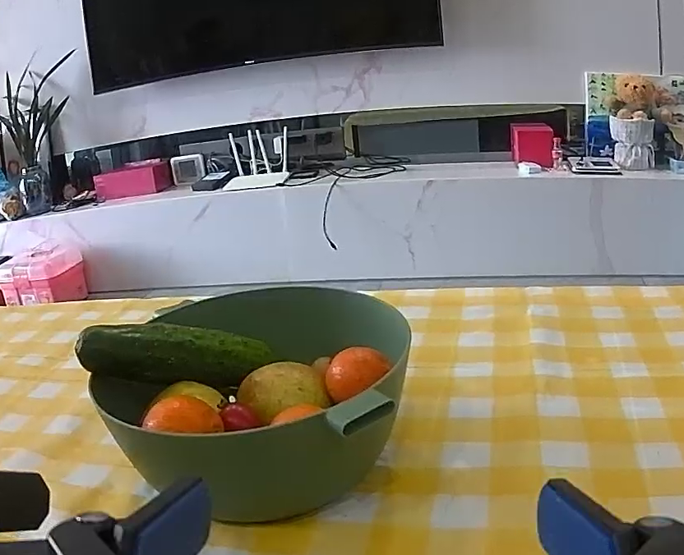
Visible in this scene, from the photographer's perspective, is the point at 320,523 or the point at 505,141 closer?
the point at 320,523

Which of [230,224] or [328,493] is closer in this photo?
[328,493]

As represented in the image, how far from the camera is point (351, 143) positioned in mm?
2025

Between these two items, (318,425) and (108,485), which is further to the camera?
(108,485)

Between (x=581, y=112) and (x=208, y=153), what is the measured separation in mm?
1262

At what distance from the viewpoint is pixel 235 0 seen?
1818 mm

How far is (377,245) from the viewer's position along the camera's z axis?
5.995ft

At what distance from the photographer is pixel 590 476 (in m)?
0.329

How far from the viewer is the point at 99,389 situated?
34.4 centimetres

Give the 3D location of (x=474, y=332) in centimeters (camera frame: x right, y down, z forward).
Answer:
(11.7, 4.8, 53.4)

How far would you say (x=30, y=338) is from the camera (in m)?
0.637

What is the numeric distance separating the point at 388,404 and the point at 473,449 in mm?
111

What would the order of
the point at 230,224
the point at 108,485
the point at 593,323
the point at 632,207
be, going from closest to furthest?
the point at 108,485 → the point at 593,323 → the point at 632,207 → the point at 230,224

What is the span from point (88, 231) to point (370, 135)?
101.7 centimetres

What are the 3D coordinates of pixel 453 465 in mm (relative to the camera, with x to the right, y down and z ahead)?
(67, 114, 359)

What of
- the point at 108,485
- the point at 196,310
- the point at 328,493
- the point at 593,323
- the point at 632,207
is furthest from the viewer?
the point at 632,207

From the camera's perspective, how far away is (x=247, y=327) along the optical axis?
0.453m

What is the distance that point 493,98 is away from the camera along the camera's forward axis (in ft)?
6.101

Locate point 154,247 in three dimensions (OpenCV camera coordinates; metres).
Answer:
(-0.617, -0.107, 1.977)

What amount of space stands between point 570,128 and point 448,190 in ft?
1.653

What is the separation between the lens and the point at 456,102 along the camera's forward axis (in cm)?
189.0

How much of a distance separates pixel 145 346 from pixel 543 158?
165.1cm

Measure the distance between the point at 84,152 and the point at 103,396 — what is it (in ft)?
7.038
